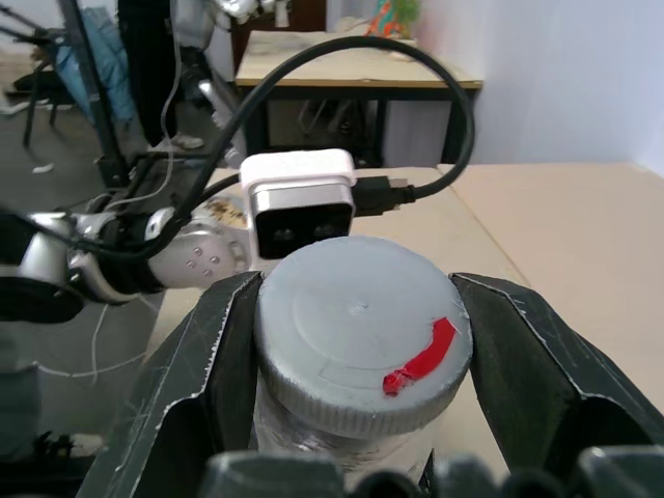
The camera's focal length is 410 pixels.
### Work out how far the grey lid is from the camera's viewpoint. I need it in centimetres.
It's roughly 8.2 centimetres from the lens.

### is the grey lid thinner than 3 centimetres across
Nope

